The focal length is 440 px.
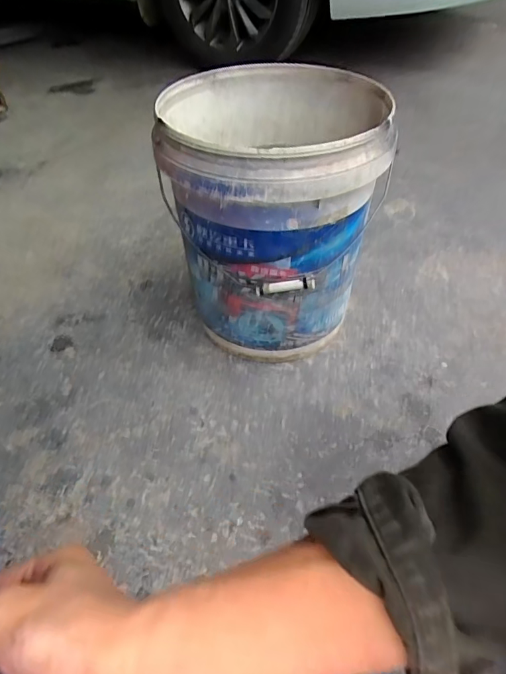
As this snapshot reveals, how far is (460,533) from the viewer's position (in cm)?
22.1

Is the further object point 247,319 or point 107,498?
point 247,319

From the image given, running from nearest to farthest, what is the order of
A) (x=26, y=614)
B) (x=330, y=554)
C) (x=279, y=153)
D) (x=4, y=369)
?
(x=26, y=614) < (x=330, y=554) < (x=279, y=153) < (x=4, y=369)

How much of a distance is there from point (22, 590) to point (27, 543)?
38.0 centimetres

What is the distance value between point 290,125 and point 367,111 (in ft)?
0.37

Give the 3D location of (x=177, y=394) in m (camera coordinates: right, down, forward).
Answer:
(-0.119, 0.090, 0.692)

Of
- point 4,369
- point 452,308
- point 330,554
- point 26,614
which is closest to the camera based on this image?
point 26,614

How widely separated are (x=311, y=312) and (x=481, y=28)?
1.55 metres

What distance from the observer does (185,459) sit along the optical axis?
611 mm

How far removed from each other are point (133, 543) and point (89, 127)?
120.7 centimetres

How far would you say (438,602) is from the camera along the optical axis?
0.20 metres

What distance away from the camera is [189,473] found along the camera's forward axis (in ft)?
1.96

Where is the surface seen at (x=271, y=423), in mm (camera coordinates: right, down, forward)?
(27, 127, 645)

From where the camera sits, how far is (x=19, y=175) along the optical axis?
3.790ft

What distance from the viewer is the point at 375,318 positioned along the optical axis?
798 mm

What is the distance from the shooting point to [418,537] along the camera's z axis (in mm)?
217

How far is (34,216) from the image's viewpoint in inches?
39.66

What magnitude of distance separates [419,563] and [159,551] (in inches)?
15.77

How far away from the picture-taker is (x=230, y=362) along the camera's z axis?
730 mm

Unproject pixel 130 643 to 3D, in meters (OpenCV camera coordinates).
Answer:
(-0.056, 0.139, 0.200)

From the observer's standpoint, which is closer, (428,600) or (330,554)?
(428,600)

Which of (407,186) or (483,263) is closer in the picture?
(483,263)

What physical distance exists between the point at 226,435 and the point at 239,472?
0.06 metres
